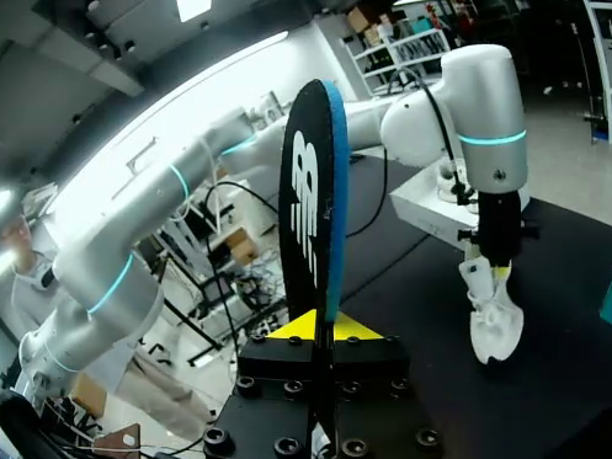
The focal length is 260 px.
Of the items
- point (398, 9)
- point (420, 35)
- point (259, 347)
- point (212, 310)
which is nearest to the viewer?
point (259, 347)

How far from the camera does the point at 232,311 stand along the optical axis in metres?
1.906

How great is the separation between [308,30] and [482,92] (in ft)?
17.289

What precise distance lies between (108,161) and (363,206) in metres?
4.903

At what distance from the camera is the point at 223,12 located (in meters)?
3.169

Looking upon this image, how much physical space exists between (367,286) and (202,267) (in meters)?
1.714

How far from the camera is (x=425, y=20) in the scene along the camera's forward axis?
7.693 ft

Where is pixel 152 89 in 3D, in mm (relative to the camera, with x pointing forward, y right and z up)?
(3617, -2849, 2472)

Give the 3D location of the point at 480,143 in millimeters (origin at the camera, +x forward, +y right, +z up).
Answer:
(250, 209, 103)

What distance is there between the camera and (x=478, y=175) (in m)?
0.281

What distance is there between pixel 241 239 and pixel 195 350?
1342mm

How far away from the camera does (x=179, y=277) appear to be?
2.135m

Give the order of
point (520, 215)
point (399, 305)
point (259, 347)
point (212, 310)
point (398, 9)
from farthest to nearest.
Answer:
point (398, 9) → point (212, 310) → point (399, 305) → point (520, 215) → point (259, 347)

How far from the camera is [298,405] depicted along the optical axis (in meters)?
0.065

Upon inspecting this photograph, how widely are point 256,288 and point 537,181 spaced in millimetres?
2625

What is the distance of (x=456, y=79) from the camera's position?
0.227 m

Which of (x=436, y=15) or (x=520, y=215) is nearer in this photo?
(x=520, y=215)

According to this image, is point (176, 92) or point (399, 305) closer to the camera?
point (399, 305)

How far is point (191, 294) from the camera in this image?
83.07 inches

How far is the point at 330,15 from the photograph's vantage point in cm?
390.7

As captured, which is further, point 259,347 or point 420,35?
point 420,35

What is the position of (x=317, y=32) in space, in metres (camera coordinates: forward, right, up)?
(4.035, 0.136, 3.832)

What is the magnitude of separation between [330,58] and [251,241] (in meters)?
3.890
